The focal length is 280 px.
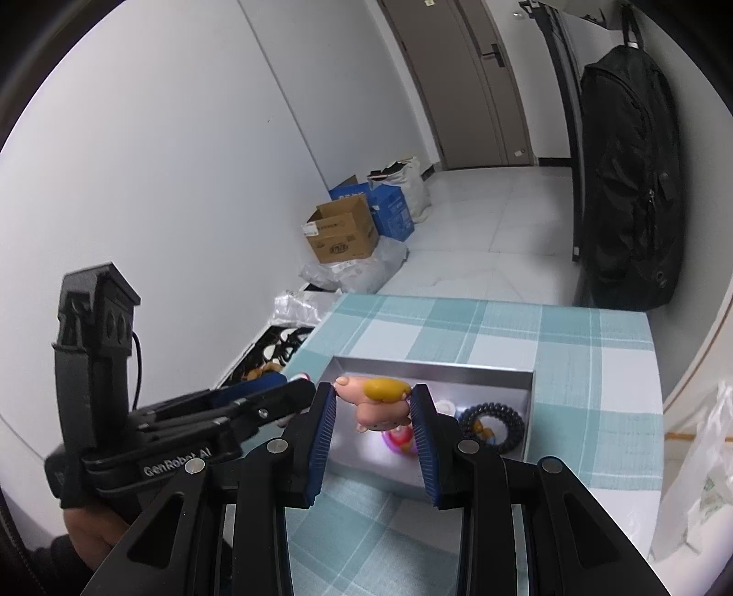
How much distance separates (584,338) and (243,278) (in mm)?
1104

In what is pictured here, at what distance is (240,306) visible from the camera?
1042 mm

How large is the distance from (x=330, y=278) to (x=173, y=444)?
3.704 feet

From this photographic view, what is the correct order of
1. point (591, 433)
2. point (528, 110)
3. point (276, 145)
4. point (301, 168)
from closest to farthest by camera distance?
point (591, 433) → point (276, 145) → point (301, 168) → point (528, 110)

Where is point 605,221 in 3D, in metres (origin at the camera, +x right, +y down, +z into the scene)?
(0.349, -0.146, 0.302)

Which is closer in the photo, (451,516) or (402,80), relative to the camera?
(451,516)

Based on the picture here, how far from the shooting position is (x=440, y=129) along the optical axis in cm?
200.3

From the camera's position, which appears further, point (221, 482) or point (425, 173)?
point (425, 173)

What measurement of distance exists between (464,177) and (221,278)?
1.906 meters

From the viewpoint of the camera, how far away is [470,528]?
48 millimetres

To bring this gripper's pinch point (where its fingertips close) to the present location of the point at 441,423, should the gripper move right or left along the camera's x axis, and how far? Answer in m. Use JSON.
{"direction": "right", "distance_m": 0.021}

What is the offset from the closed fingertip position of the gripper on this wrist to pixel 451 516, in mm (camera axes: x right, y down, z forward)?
(58, 116, 44)

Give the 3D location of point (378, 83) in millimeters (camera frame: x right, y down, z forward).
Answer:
(30, -1675, 1511)

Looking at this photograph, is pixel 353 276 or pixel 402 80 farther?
pixel 402 80

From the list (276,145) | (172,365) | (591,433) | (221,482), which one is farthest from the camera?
(276,145)

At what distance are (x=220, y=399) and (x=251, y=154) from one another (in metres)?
1.135

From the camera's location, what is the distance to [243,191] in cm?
96.2

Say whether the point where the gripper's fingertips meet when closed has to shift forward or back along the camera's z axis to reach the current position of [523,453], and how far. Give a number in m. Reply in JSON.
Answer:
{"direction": "forward", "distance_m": 0.020}

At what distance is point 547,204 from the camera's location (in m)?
1.297

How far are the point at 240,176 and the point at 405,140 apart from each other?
4.846 feet

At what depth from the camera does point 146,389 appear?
2.421 feet

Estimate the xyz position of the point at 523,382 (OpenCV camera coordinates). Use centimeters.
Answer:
(11.3, 4.8, 18.8)

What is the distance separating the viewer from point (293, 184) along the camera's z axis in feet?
3.793

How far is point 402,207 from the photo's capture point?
137.8cm

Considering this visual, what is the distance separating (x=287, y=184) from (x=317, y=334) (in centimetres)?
100.0

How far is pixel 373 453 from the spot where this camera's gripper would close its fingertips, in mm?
140

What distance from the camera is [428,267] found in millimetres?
1216
